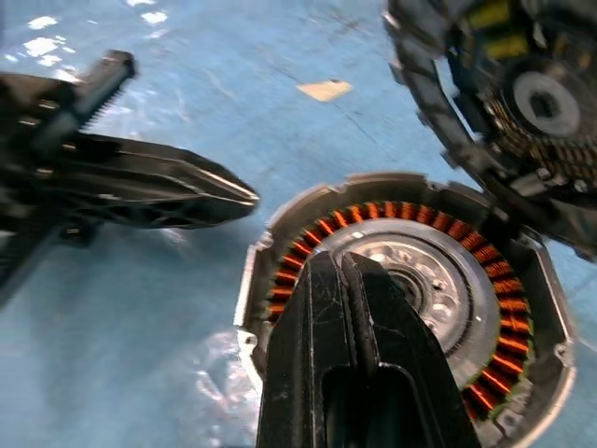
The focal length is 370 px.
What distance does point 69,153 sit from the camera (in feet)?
0.423

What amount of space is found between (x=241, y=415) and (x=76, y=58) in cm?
33.4

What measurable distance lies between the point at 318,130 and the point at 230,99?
7.1 cm

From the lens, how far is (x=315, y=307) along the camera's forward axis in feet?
0.234

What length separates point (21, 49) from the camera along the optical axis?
0.346m

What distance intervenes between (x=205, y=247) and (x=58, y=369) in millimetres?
75

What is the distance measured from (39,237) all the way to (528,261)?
0.162 m

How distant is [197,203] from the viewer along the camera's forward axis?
0.422ft

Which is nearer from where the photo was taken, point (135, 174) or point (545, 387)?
point (545, 387)

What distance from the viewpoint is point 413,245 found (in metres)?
0.119

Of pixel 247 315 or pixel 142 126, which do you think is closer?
pixel 247 315

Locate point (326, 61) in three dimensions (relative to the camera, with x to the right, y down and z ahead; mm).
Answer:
(22, -112, 250)

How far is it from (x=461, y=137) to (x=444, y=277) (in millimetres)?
43

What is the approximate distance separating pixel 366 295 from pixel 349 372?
0.055 feet

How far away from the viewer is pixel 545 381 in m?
0.091

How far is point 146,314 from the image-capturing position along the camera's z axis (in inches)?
6.06

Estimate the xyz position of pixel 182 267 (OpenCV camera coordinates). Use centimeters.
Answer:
(-5.0, 1.9, 16.5)

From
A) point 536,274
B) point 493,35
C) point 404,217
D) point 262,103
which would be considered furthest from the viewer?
point 262,103

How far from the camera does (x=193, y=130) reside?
0.741ft

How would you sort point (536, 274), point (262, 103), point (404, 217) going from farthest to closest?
point (262, 103) → point (404, 217) → point (536, 274)

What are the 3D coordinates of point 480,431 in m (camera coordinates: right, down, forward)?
(0.046, 0.051, 0.089)

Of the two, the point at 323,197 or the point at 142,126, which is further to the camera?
the point at 142,126

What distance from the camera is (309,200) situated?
0.431ft
